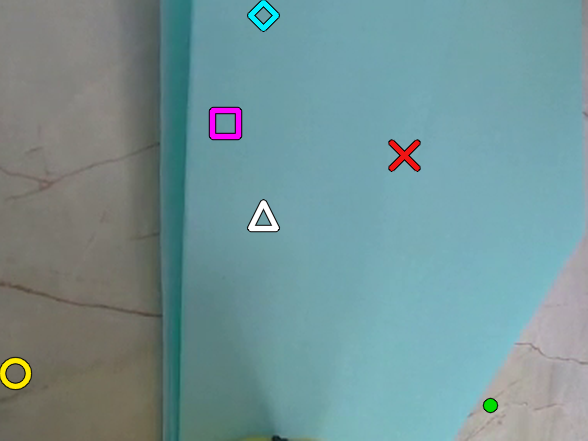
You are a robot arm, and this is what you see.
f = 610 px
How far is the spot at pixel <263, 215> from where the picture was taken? 3.5 inches, roughly.
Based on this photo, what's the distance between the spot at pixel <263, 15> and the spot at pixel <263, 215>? Estimated: 1.1 inches.
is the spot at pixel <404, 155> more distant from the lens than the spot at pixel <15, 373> Yes
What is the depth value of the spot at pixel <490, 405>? Its depth is about 5.0 inches.
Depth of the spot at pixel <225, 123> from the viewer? Roughly 3.3 inches from the viewpoint.
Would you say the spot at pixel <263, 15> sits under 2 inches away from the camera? No
